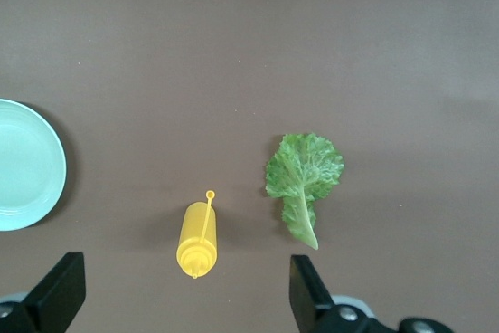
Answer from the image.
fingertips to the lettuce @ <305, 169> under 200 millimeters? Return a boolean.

False

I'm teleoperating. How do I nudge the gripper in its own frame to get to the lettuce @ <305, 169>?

152 millimeters to the right, 34 millimeters down, 361 millimeters forward

